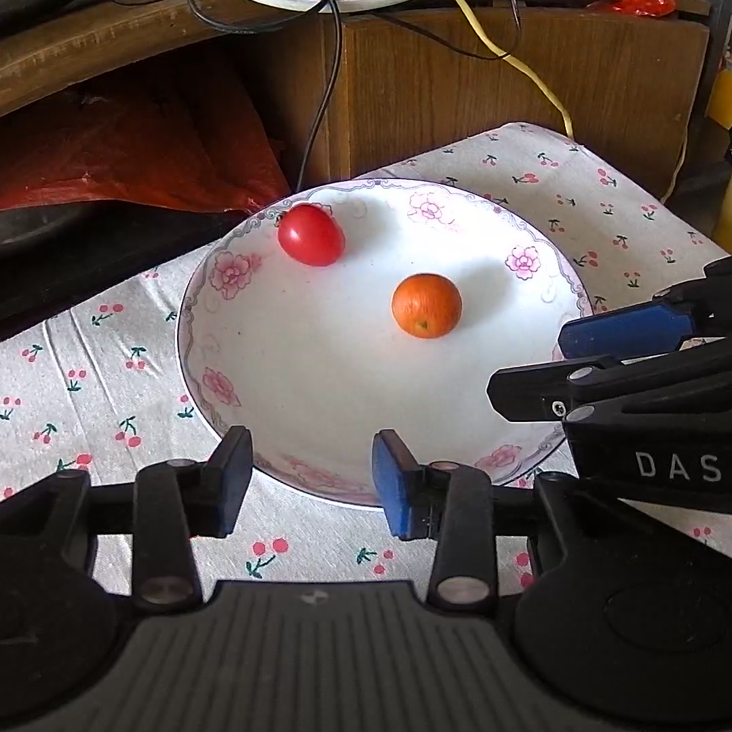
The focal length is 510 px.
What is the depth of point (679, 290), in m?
0.14
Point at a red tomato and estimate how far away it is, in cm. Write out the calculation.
Location: (308, 232)
Opposite edges: (286, 212), (335, 260)
Size in the image = √((335 − 286)² + (260 − 212)²) = 69 px
Real size ≈ 3.5 cm
Depth = focal length × real size ÷ size in the image = 510 × 3.5 ÷ 69 = 25.9 cm
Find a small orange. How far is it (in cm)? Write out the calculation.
Location: (425, 300)
Opposite edges: (391, 305), (461, 305)
Size in the image = 461 − 391 = 70 px
Real size ≈ 3.2 cm
Depth = focal length × real size ÷ size in the image = 510 × 3.2 ÷ 70 = 23.3 cm
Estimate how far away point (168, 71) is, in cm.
39.8
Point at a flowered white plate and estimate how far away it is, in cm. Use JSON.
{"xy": [293, 352], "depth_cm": 23.2}
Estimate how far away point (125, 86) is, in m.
0.34
